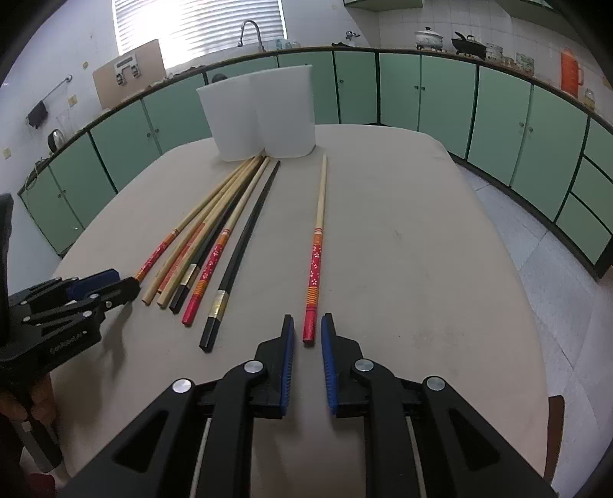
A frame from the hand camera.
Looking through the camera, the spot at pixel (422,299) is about 12.7 centimeters away.
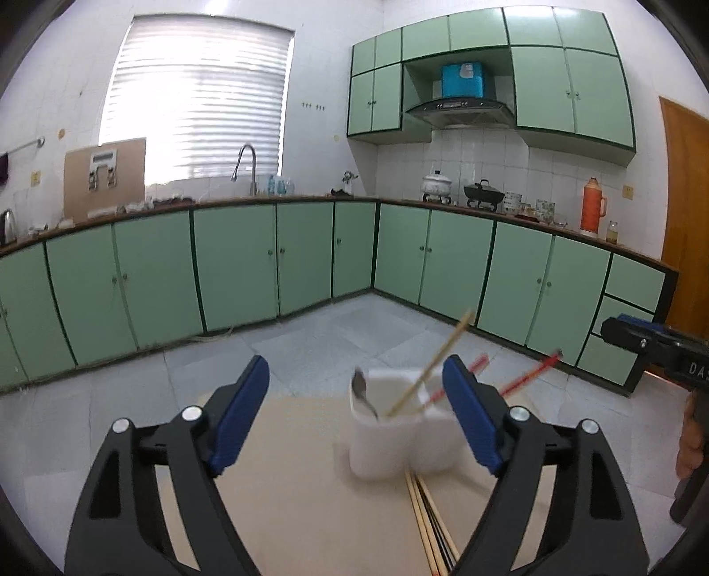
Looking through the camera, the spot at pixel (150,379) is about 100.7 centimeters away.
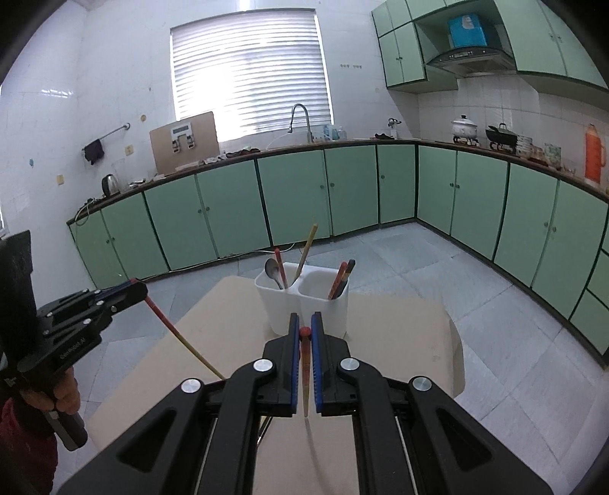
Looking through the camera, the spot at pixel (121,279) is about 158.0 centimeters away.
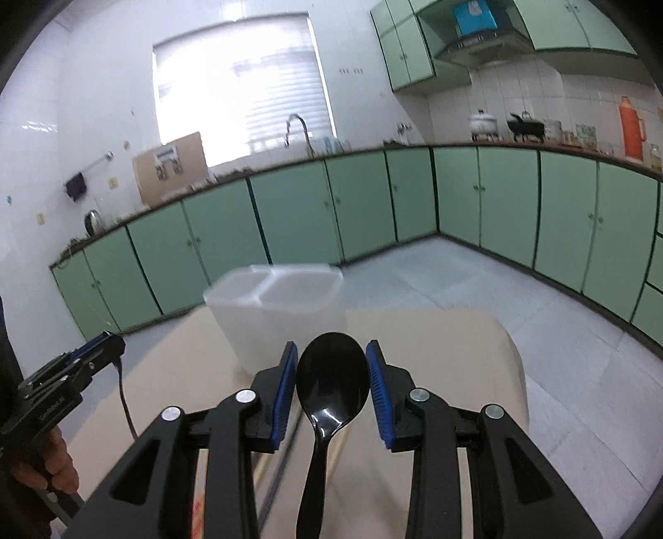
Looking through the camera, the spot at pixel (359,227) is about 172.9 centimeters away.
